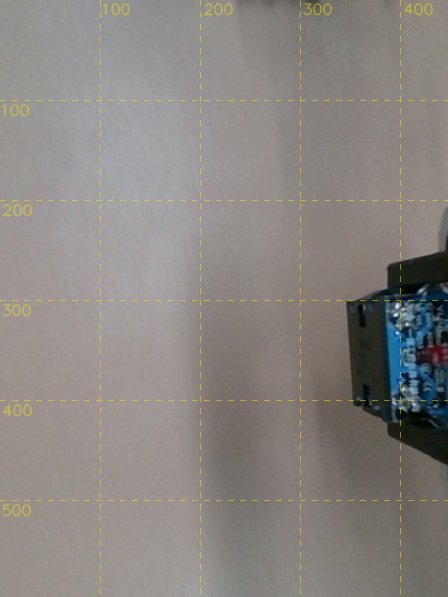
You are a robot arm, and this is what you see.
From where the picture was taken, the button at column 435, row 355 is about 13.0 centimetres away.
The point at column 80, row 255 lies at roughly 24.2 centimetres from the camera.
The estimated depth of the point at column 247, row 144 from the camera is 24.9 centimetres.
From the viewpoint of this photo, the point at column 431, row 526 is 25.3 centimetres away.
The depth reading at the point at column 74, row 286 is 24.1 centimetres.
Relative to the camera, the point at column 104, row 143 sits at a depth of 24.4 centimetres.
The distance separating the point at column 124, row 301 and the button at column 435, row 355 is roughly 15.1 centimetres.
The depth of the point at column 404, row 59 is 25.7 centimetres.
